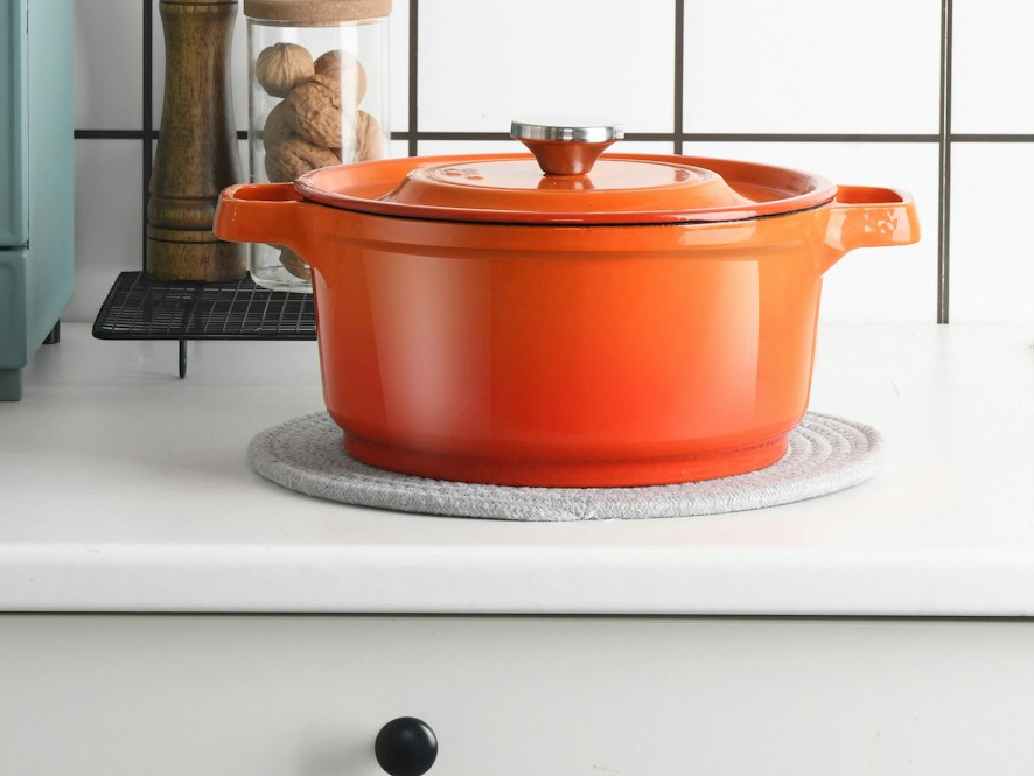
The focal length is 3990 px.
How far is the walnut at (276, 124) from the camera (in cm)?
217.1
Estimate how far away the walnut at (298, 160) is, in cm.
216.7
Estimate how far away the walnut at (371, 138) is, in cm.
219.2
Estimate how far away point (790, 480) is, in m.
1.915
